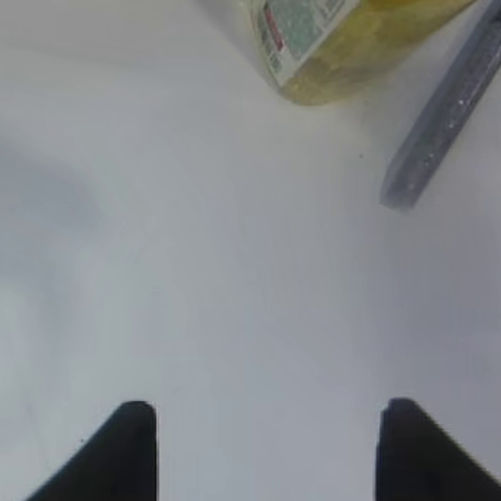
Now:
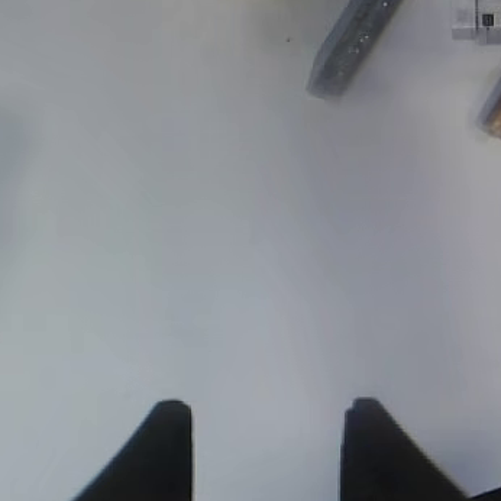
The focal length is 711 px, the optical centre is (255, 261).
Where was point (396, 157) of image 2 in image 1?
[468, 263]
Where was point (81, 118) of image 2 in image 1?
[170, 234]
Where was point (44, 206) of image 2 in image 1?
[134, 316]
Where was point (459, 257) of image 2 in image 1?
out of view
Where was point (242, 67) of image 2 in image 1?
[317, 183]
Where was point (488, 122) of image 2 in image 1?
out of view
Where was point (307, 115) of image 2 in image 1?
[380, 225]
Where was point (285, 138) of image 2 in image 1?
[360, 247]
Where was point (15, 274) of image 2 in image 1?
[106, 381]
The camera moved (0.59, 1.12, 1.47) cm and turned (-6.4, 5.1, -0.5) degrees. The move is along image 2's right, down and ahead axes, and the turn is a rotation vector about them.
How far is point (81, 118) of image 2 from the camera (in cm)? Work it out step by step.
In image 1: (170, 234)
Lens distortion: small
Corrected for the turn = (170, 234) rotated by (6.4, -5.1, 0.5) degrees = (104, 152)
Disparity in y = 152 - 118 = 34 px
Pixels from centre = 152 - 261 = -109 px
Depth = (focal length * move down - pixels from centre * move ahead) / disparity = (711 * 1.12 - (-109) * 1.47) / 34 = (796.32 - (-160.23)) / 34 = 956.55 / 34 = 28.1 cm
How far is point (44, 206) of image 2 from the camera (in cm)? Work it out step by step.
In image 1: (134, 316)
Lens distortion: small
Corrected for the turn = (134, 316) rotated by (6.4, -5.1, 0.5) degrees = (68, 235)
Disparity in y = 235 - 206 = 29 px
Pixels from centre = 235 - 261 = -26 px
Depth = (focal length * move down - pixels from centre * move ahead) / disparity = (711 * 1.12 - (-26) * 1.47) / 29 = (796.32 - (-38.22)) / 29 = 834.54 / 29 = 28.8 cm
